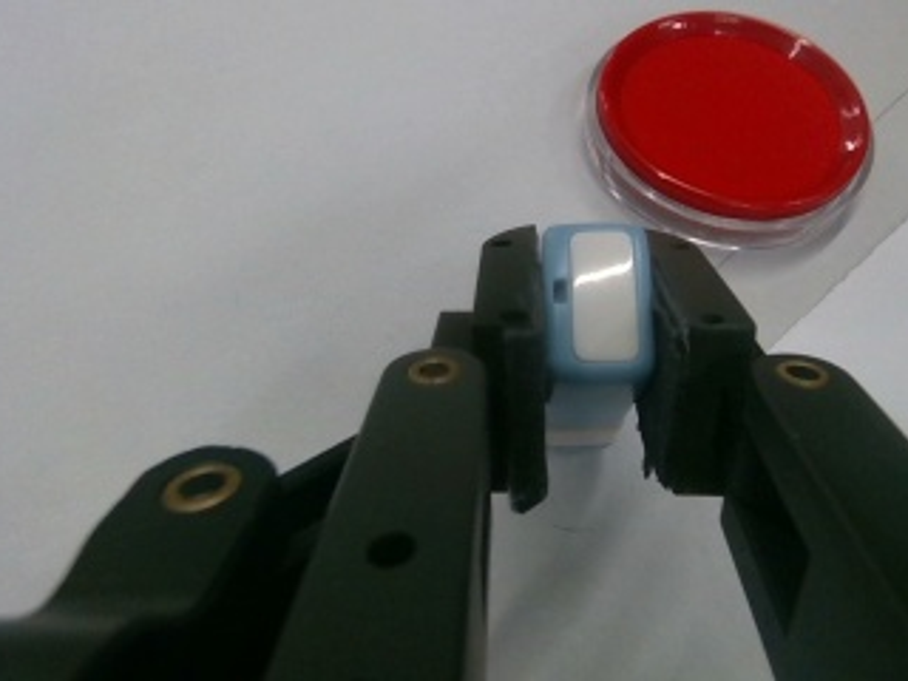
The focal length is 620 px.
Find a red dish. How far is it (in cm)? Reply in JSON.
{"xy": [733, 120], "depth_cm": 16.7}
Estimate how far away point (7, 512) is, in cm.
12.2
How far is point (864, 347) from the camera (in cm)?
15.3
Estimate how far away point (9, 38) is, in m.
0.180
